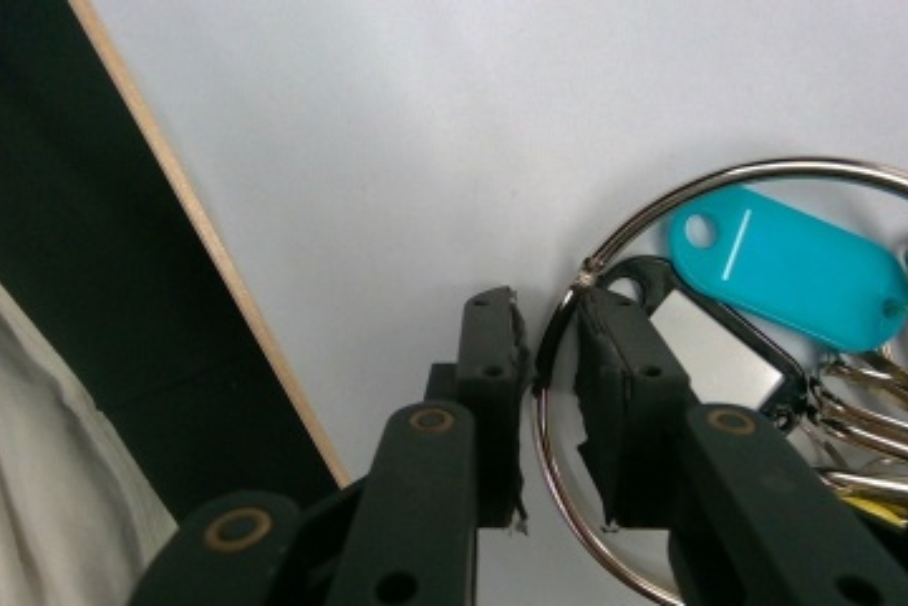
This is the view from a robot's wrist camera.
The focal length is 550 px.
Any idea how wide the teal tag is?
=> Probably around 0.020 meters.
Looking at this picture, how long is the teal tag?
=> It comes to about 0.046 meters.
